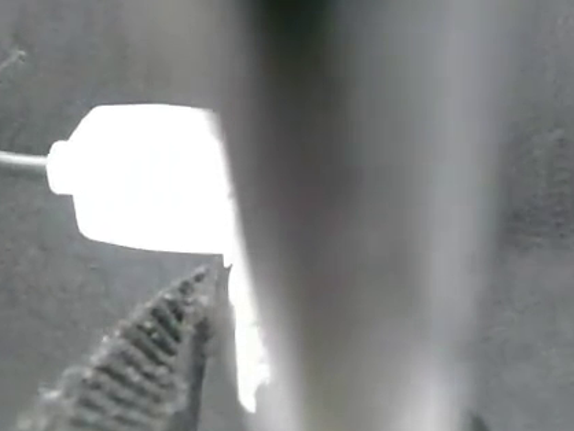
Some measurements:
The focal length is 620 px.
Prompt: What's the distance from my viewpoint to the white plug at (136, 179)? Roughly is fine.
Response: Approximately 0.14 meters

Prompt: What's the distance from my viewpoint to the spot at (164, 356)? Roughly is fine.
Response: Approximately 0.10 meters

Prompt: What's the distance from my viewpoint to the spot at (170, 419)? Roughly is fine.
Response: Approximately 0.09 meters

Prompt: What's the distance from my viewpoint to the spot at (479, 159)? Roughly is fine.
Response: Approximately 0.15 meters

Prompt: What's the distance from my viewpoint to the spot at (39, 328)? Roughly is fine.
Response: Approximately 0.18 meters

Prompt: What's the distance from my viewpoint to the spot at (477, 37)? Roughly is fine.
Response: Approximately 0.13 meters

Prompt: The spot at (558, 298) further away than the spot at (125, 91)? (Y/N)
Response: Y

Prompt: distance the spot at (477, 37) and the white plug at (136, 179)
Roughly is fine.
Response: Approximately 0.08 meters

